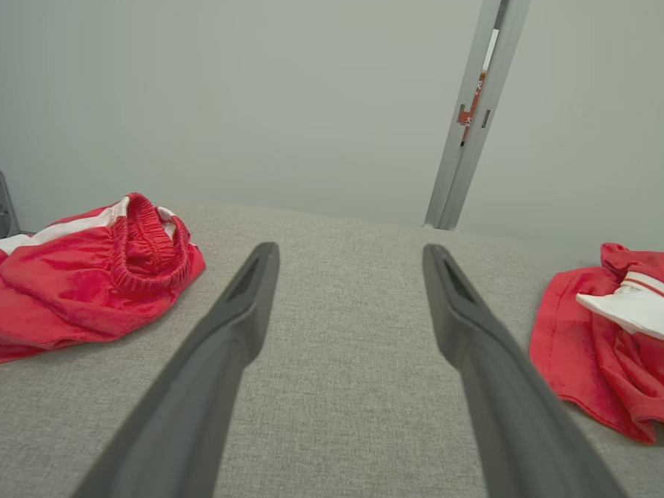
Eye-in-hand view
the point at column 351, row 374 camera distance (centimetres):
26
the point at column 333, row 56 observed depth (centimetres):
65
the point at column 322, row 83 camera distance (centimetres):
68
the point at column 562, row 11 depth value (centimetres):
59
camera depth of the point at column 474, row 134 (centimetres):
71
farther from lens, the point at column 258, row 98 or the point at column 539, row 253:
point at column 258, row 98
